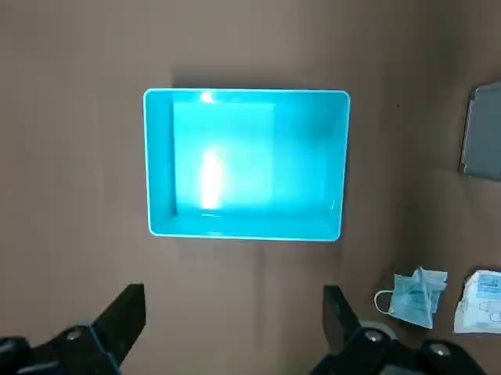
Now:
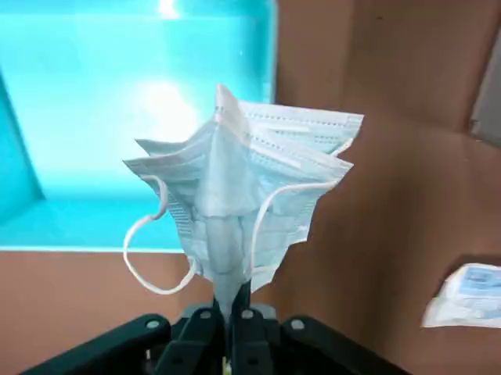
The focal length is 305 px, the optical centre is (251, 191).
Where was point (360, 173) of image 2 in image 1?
[392, 198]
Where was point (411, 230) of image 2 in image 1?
[432, 242]
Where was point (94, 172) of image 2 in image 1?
[215, 196]
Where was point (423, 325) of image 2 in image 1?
[456, 331]
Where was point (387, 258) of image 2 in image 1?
[417, 265]
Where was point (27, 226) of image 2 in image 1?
[177, 226]
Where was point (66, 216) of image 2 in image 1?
[198, 223]
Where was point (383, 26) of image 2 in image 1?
[400, 109]
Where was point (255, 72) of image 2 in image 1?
[325, 134]
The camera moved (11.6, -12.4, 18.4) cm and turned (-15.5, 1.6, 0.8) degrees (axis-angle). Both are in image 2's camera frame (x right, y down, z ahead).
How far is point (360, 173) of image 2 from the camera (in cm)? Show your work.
In image 1: (392, 198)
Lens distortion: small
Without the rotation = (392, 198) rotated by (15.5, -1.6, -0.8) degrees = (386, 112)
Disparity in y = 112 − 173 = -61 px
Pixels from centre = 112 − 191 = -79 px
Depth = (focal length × move down − pixels from centre × move ahead) / disparity = (305 × (-12.4) − (-79) × 18.4) / (-61) = (-3782 − (-1453.6)) / (-61) = -2328.4 / (-61) = 38.2 cm
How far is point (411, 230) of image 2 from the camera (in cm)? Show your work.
In image 1: (432, 242)
Lens distortion: small
Without the rotation = (432, 242) rotated by (15.5, -1.6, -0.8) degrees = (420, 156)
Disparity in y = 156 − 230 = -74 px
Pixels from centre = 156 − 191 = -35 px
Depth = (focal length × move down − pixels from centre × move ahead) / disparity = (305 × (-12.4) − (-35) × 18.4) / (-74) = (-3782 − (-644)) / (-74) = -3138 / (-74) = 42.4 cm
